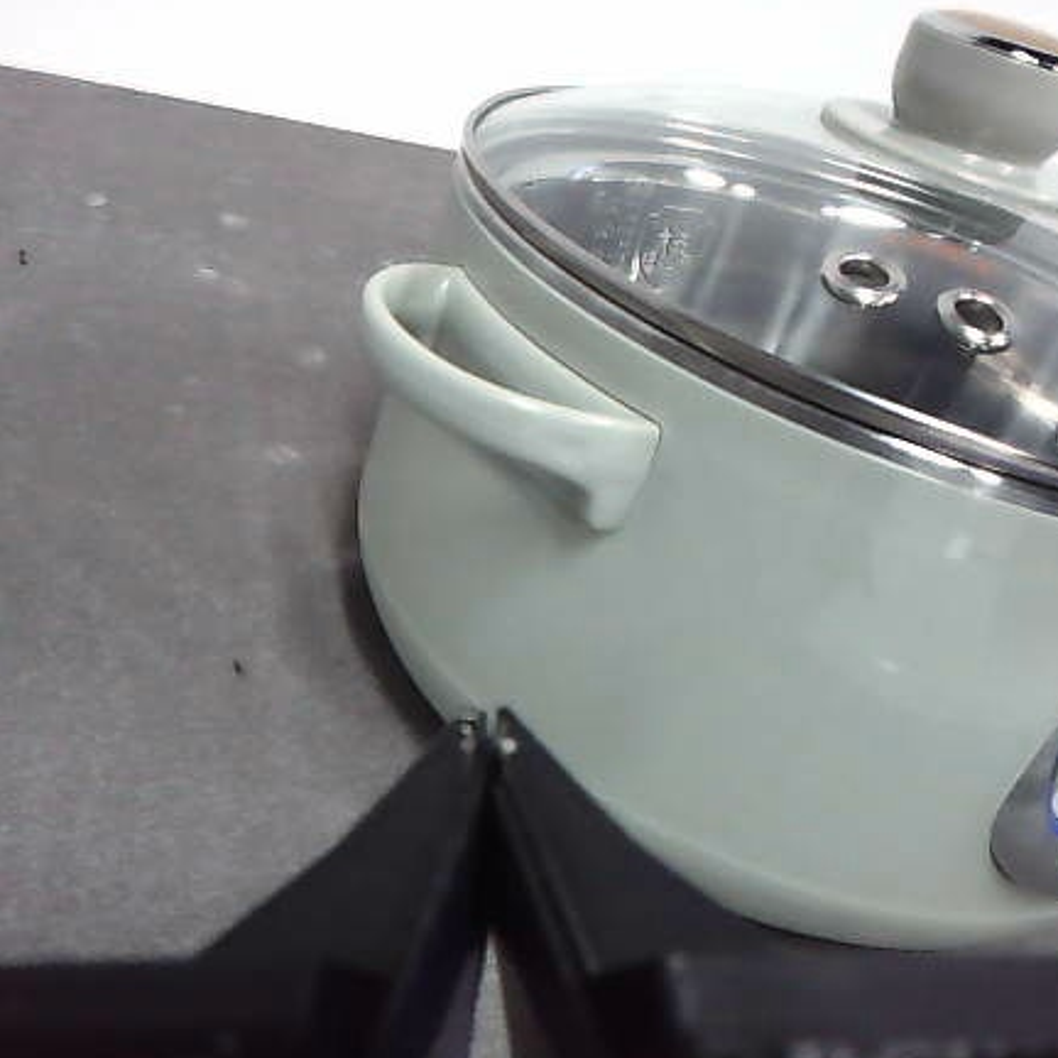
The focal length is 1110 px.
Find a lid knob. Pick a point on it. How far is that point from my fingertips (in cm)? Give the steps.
Where the fingertips would meet: pixel (485, 745), depth ≈ 13.3 cm
Lid knob: pixel (988, 84), depth ≈ 24.7 cm
Ahead = object depth - fingertip depth = 24.7 - 13.3 = 11.4 cm
Right of the fingertips ≈ 11.1 cm
Down from the fingertips ≈ -12.3 cm
Distance = √(ahead² + right² + down²) = √(11.4² + 11.1² + (-12.3)²) = 20.1 cm
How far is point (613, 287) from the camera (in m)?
0.224
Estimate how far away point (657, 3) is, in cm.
76.6
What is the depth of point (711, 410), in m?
0.212
